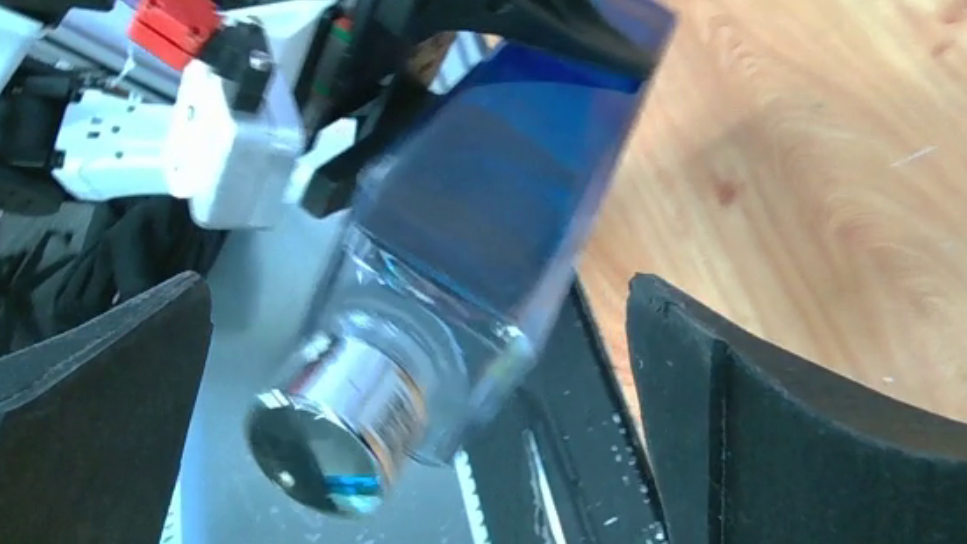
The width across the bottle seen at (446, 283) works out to 6 cm.
